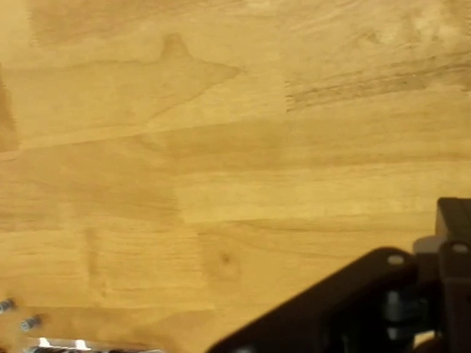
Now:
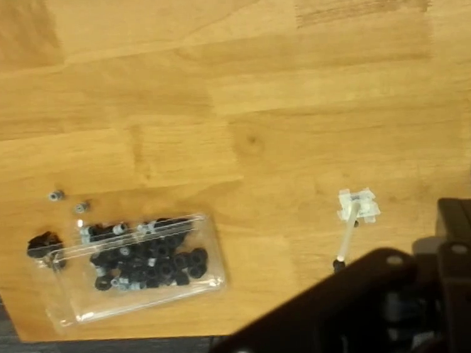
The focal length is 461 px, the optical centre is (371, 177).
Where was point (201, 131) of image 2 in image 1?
[165, 242]
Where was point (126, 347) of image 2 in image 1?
out of view
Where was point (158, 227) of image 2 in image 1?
out of view
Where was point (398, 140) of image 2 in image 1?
hidden
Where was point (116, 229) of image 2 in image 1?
out of view
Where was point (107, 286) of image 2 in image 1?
out of view
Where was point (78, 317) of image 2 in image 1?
out of view
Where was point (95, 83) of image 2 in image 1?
[50, 174]
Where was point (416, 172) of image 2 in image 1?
hidden
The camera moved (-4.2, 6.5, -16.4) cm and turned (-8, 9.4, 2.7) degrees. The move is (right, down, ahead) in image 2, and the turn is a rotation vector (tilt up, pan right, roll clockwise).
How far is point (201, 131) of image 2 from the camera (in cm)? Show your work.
Match in image 1: (165, 242)
Lens distortion: small
Corrected for the turn = (165, 242) rotated by (8, -9.4, -2.7) degrees = (72, 192)
Shift in x = 72 - 201 = -129 px
Pixels from centre = 72 - 371 = -299 px
Depth = (focal length * move right - pixels from centre * move ahead) / shift = (461 * (-4.2) - (-299) * (-16.4)) / (-129) = (-1936.2 - 4903.6) / (-129) = -6839.8 / (-129) = 53.0 cm
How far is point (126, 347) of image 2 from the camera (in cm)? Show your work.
Match in image 1: out of view, so can't triangulate
Estimated depth: about 179.1 cm
